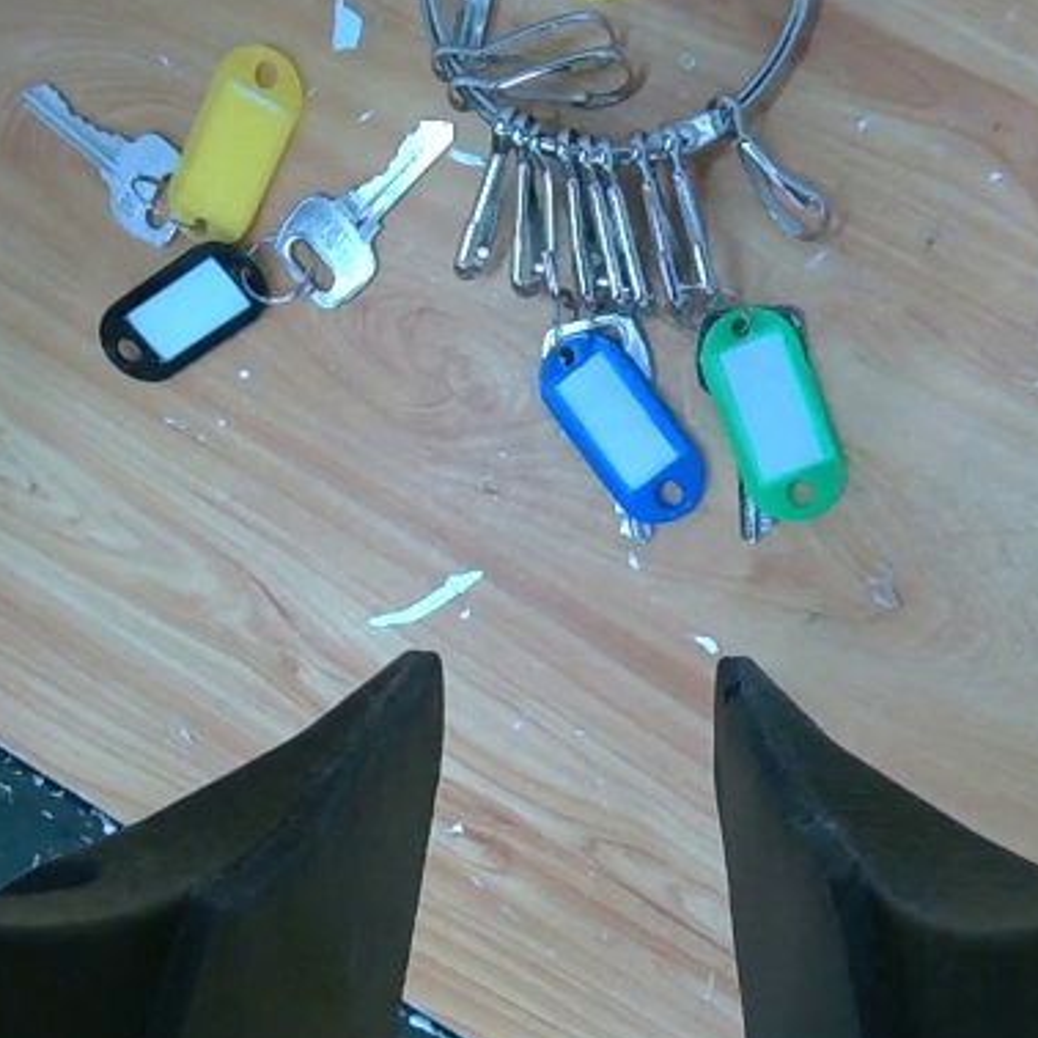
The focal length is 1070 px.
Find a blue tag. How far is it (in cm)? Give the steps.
Location: (602, 399)
Edge pixels: (556, 340), (687, 513)
Apparent size = sqrt((687 - 556)^2 + (513 - 340)^2) = 217 px
Actual size: about 5.0 cm
Depth = focal length * actual size / apparent size = 1070 * 5.0 / 217 = 24.7 cm
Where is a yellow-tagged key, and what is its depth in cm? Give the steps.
Location: (248, 116)
Edge pixels: (198, 229), (276, 51)
Apparent size = sqrt((276 - 198)^2 + (229 - 51)^2) = 194 px
Actual size: about 4.6 cm
Depth = focal length * actual size / apparent size = 1070 * 4.6 / 194 = 25.4 cm
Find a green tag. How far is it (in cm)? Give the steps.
Location: (759, 377)
Edge pixels: (738, 308), (804, 518)
Apparent size = sqrt((804 - 738)^2 + (518 - 308)^2) = 220 px
Actual size: about 4.9 cm
Depth = focal length * actual size / apparent size = 1070 * 4.9 / 220 = 23.8 cm
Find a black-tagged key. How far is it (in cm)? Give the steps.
Location: (210, 289)
Edge pixels: (159, 273), (209, 349)
Apparent size = sqrt((209 - 159)^2 + (349 - 273)^2) = 91 px
Actual size: about 2.1 cm
Depth = focal length * actual size / apparent size = 1070 * 2.1 / 91 = 24.7 cm
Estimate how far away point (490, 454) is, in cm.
25.9
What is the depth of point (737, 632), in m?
0.254
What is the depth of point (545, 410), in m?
0.253
